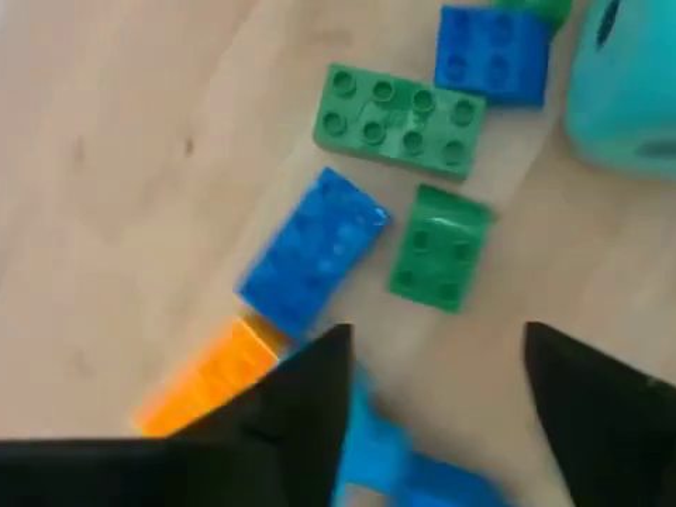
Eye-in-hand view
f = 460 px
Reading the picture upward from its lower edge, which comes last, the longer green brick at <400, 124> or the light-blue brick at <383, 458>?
the longer green brick

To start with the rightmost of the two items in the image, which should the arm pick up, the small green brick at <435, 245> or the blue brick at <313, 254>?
the small green brick

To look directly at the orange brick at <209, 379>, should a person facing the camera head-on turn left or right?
right

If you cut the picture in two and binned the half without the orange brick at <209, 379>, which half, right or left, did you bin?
right

